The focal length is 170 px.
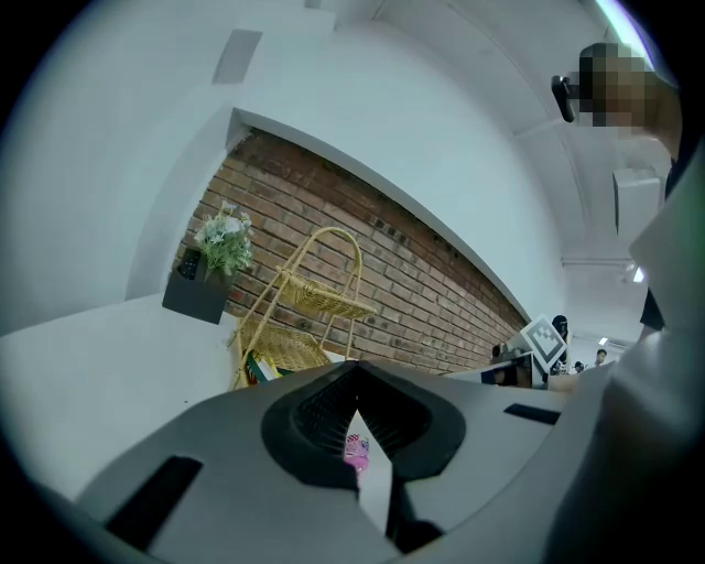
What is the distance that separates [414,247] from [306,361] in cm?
68.7

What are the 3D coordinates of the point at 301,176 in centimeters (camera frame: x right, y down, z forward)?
(-21.3, -43.1, 60.0)

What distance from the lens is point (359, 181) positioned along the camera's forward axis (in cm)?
67.5

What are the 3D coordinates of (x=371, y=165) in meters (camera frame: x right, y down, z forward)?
(0.067, -0.427, 0.538)

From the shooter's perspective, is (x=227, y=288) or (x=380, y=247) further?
(x=380, y=247)

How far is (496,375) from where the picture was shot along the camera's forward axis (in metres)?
0.15

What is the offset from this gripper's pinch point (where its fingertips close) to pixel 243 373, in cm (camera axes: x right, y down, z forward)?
(-17.1, 8.4, 9.4)

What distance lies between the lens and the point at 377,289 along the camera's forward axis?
0.74 metres

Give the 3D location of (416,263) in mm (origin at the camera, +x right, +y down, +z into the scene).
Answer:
(315, -91, 796)

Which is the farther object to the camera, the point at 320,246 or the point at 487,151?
the point at 487,151

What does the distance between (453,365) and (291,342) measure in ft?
3.53

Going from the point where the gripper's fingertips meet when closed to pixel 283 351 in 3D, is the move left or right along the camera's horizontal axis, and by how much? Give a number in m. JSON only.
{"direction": "left", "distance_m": 0.185}

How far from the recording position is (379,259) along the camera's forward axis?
733 mm

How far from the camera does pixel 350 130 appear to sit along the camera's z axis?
499 millimetres

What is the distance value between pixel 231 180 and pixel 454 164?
1.02 metres

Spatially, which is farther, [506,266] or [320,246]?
[506,266]

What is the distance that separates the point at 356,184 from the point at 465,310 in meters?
0.97

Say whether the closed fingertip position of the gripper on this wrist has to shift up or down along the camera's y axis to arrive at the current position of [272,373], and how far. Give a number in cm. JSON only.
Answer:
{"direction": "down", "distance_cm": 7.4}

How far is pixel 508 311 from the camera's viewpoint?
3.853 feet

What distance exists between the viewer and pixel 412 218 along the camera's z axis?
77.0cm

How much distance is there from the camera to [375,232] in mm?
717

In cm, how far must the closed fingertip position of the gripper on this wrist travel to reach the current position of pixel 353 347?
65.9

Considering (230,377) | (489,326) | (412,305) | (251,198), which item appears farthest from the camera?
(489,326)

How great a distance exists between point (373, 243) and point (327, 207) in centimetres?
25.0

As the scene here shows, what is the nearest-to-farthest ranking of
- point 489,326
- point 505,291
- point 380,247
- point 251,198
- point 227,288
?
point 227,288 < point 251,198 < point 380,247 < point 505,291 < point 489,326

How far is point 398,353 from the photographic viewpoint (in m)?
0.80

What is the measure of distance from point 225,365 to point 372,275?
0.61 meters
